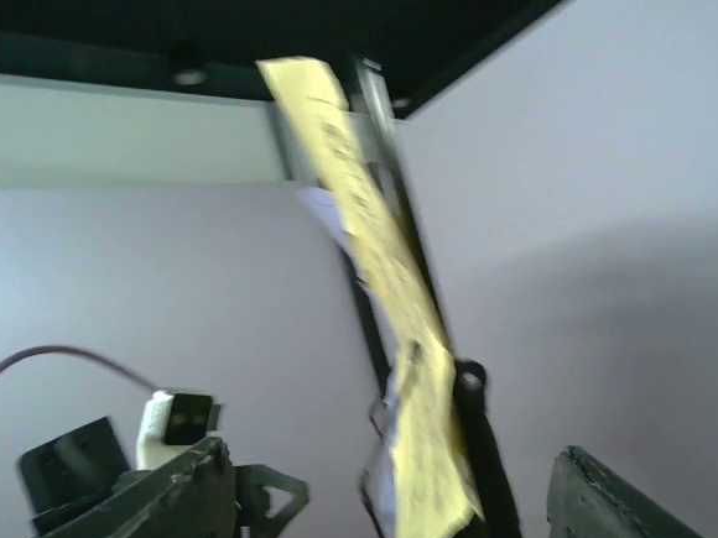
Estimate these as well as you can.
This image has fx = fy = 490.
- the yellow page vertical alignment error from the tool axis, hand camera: down 147 mm
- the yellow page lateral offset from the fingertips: right 22 mm
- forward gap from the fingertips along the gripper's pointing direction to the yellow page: 110 mm
